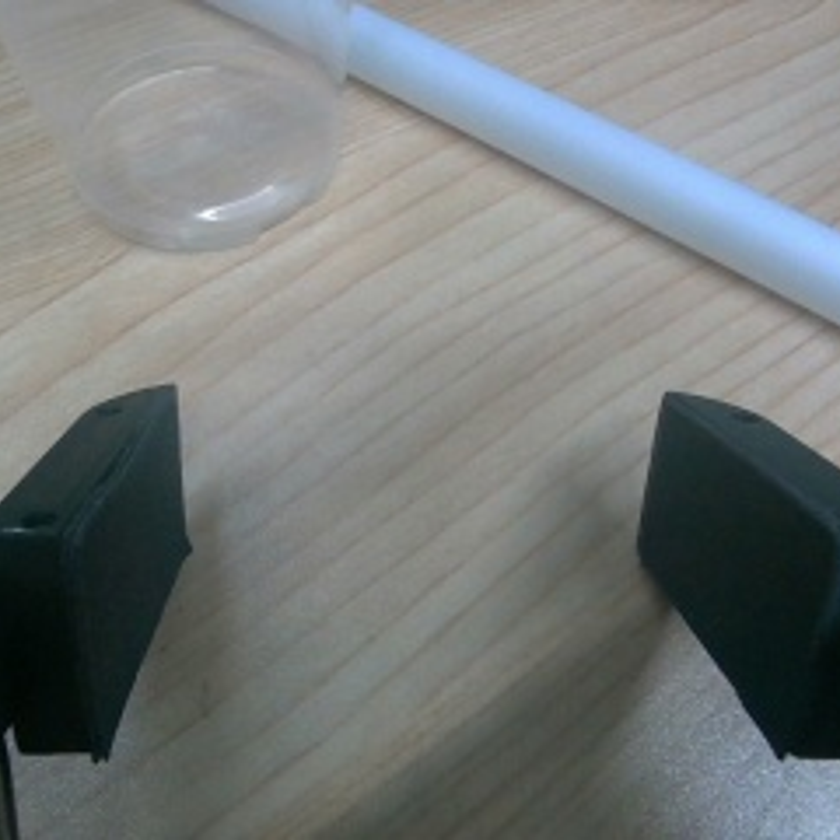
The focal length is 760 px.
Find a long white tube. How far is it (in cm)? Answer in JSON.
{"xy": [729, 218], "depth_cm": 12.5}
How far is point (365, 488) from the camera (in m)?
0.109
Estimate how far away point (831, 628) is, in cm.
6.5
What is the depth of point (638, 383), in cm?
11.8
